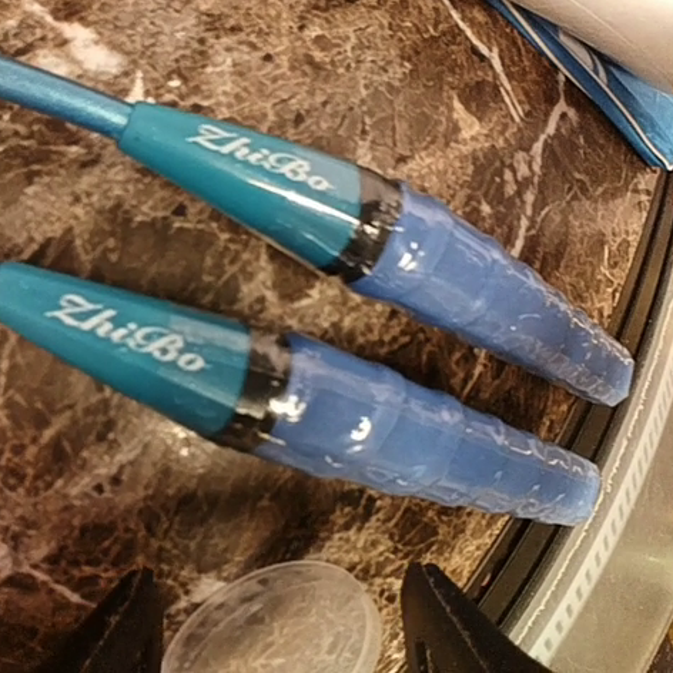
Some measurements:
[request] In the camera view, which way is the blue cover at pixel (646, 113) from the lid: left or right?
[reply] Right.
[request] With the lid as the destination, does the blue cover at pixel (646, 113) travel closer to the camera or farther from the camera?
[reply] Closer.
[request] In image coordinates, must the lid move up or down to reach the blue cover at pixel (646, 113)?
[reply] Up.
